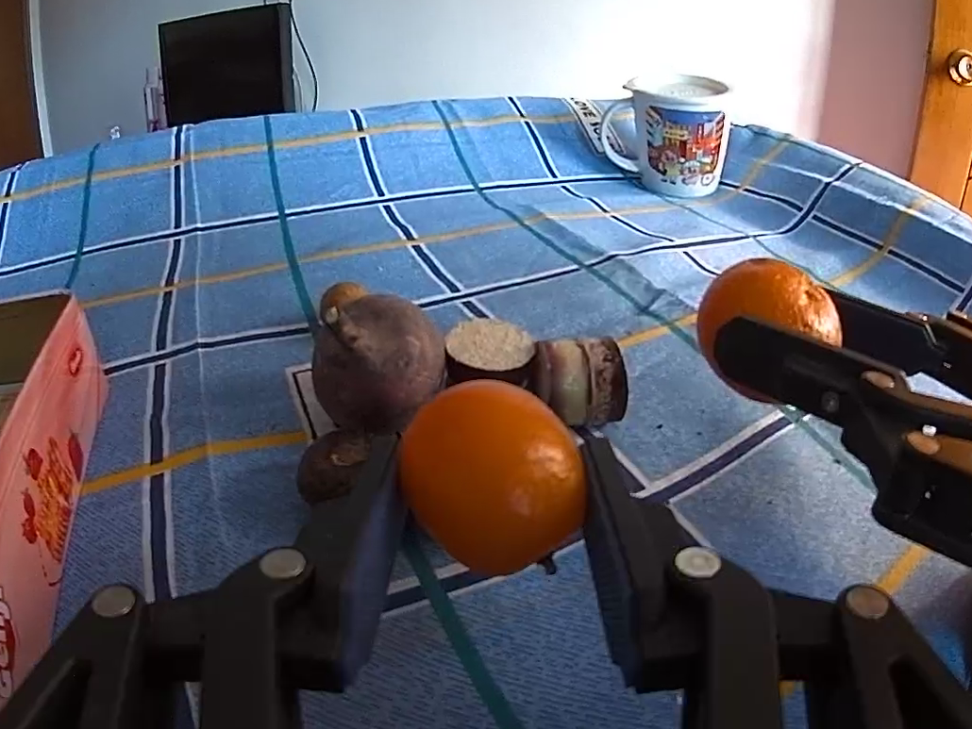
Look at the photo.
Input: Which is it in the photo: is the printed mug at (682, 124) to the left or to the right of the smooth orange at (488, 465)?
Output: right
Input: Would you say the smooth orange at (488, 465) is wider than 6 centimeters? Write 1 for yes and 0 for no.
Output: 0
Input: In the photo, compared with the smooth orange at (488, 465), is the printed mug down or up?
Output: up
